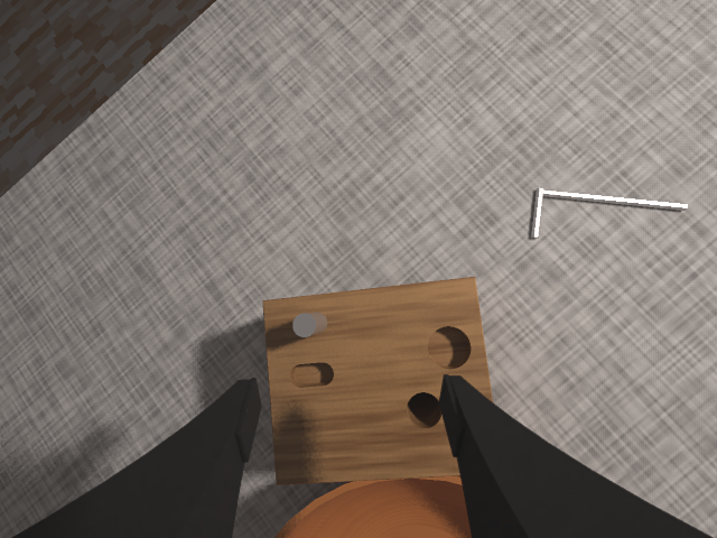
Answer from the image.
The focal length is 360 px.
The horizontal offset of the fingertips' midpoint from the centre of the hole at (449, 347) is 31 millimeters.
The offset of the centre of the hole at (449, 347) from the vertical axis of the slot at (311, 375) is 57 millimeters.
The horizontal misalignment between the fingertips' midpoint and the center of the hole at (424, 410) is 28 millimeters.
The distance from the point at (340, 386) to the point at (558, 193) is 167 millimeters.
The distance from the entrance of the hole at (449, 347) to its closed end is 7 millimeters.
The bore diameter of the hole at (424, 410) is 14 millimeters.
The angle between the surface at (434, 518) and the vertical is 79 deg.
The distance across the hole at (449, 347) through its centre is 17 millimeters.
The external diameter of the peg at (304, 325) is 9 millimeters.
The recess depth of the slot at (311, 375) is 7 millimeters.
